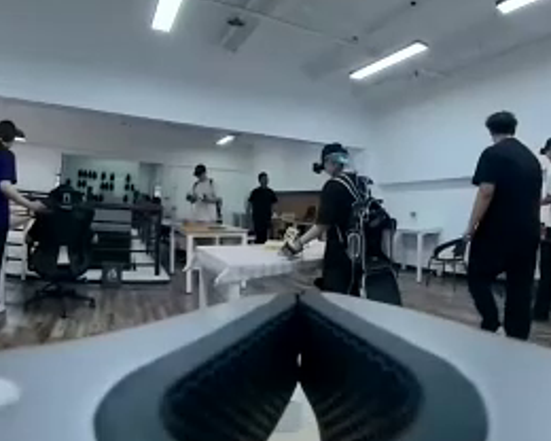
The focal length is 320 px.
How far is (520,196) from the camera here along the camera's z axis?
171.5 centimetres

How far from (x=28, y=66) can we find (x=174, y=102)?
197.1 cm

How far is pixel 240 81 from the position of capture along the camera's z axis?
453.9 centimetres

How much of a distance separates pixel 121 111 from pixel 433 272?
5.186m

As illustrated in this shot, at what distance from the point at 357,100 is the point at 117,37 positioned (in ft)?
13.906

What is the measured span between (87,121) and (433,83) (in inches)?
259.28

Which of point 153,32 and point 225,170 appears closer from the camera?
point 153,32

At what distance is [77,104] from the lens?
11.588 ft

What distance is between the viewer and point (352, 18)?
3.370 m

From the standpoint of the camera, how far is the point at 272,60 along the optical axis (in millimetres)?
4719

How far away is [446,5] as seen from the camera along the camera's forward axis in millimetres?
2832

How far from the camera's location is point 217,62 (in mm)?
4310

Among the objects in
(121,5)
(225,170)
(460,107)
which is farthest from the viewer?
(225,170)

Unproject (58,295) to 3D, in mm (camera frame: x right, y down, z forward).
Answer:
(-2253, 880, 3143)

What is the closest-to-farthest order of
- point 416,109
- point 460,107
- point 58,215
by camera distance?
point 58,215
point 460,107
point 416,109

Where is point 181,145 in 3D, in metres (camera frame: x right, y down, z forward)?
(-1.812, -1.373, 5.886)

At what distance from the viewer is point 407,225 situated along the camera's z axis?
5.416 metres

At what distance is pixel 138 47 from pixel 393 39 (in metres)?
3.552

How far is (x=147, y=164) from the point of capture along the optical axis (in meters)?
6.237

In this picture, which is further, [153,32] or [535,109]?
[153,32]

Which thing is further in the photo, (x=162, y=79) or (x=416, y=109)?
(x=416, y=109)

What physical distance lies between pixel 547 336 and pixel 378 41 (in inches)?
156.70

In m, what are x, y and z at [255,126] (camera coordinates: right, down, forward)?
(-0.323, -1.427, 4.755)
